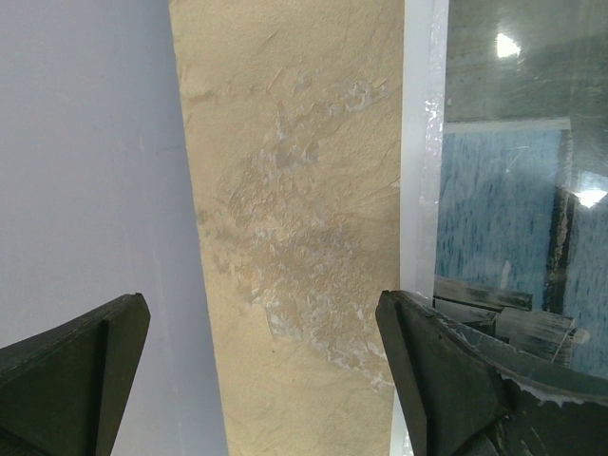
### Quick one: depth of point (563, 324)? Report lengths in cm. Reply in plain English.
Point (563, 324) lies at roughly 11.6cm from the camera.

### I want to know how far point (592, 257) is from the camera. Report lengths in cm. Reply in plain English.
The camera is separated from point (592, 257) by 11.0cm.

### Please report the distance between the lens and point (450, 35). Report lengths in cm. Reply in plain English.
In this image, the depth of point (450, 35) is roughly 12.7cm.

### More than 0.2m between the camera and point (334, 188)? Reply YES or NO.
NO

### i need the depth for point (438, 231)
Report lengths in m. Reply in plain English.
Relative to the camera, point (438, 231) sits at a depth of 0.137m.

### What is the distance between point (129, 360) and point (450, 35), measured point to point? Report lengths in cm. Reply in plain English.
The estimated distance from point (450, 35) to point (129, 360) is 14.3cm.

